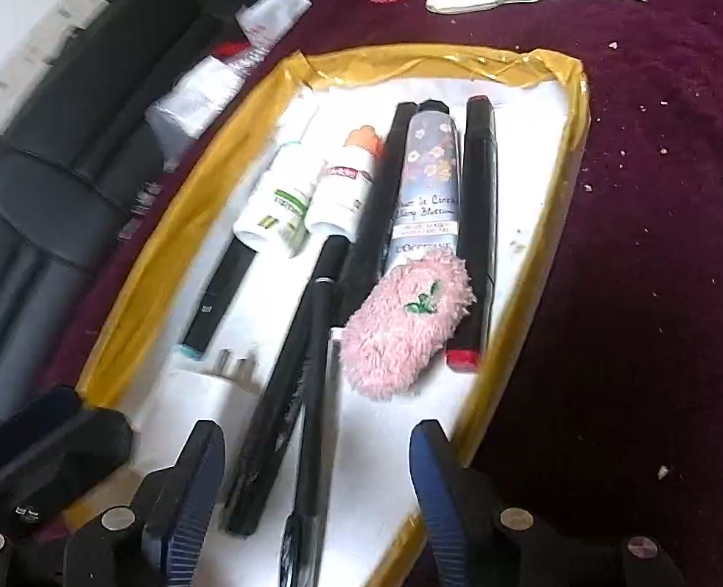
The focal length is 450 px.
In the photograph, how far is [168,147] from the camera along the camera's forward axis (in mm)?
988

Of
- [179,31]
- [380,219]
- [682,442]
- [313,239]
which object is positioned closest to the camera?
[682,442]

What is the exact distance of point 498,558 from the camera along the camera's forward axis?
70 millimetres

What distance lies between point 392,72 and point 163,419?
21.3 centimetres

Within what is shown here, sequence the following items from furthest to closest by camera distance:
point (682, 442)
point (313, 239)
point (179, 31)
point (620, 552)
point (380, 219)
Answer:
point (179, 31)
point (313, 239)
point (380, 219)
point (682, 442)
point (620, 552)

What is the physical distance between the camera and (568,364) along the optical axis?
15.1 centimetres

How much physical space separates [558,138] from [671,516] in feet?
0.54

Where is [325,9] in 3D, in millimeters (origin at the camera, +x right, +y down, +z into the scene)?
(-28, -284, 387)

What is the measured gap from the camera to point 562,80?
16.2cm

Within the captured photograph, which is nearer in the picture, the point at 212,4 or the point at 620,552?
the point at 620,552

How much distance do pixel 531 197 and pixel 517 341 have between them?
2.86 inches

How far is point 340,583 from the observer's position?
0.14 meters

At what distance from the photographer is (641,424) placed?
0.13 m

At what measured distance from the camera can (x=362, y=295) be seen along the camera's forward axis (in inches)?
7.50

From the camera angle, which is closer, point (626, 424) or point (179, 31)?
point (626, 424)

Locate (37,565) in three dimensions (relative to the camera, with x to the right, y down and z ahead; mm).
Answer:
(-59, 50, 56)

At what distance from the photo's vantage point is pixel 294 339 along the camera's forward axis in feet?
0.63

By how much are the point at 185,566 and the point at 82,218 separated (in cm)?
106.8

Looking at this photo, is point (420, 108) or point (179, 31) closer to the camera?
point (420, 108)

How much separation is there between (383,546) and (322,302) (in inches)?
4.06

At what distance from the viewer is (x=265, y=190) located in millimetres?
222

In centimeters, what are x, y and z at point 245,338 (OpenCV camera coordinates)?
(-5.8, 2.2, 22.3)

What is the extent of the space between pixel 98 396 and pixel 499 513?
218 millimetres
